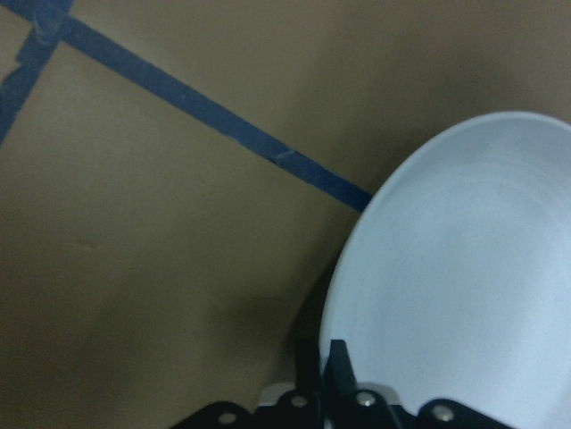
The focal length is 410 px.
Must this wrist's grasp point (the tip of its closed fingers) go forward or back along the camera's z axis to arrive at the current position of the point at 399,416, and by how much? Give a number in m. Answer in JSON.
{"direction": "back", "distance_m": 0.050}

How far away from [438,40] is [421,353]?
0.481ft

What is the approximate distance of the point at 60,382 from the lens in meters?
0.172

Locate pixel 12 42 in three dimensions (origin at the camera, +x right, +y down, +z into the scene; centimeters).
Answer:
(-9.8, -6.2, 14.6)

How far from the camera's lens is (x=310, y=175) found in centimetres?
18.0

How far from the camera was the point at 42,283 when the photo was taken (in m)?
0.164

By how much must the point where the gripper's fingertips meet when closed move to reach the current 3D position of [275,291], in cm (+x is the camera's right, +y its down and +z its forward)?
(-1.8, -2.4, 2.6)

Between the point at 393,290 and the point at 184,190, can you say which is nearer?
the point at 184,190

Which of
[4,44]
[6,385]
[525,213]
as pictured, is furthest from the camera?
[525,213]

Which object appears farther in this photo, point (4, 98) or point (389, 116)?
point (389, 116)

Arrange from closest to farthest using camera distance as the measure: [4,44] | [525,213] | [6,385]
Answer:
[4,44], [6,385], [525,213]

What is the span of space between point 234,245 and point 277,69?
2.97 inches

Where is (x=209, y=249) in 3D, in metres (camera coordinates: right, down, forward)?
(-0.034, 0.014, 0.176)

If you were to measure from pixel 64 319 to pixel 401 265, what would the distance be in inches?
5.82

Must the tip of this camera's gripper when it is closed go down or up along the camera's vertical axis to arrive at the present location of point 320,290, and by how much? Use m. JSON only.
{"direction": "up", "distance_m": 0.024}

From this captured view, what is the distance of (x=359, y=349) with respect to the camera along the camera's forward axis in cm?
19.0

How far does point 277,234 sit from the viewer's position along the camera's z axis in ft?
0.597

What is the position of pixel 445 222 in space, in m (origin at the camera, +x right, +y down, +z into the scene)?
(0.075, 0.003, 0.196)

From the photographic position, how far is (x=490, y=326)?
0.704ft

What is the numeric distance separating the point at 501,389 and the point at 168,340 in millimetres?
175

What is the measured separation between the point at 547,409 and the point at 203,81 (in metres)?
0.243

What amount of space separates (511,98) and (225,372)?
18.5cm

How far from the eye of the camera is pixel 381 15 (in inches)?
6.86

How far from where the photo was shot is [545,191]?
0.665 feet

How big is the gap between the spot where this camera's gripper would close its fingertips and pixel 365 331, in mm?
39

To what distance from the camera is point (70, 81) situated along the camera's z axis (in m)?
0.153
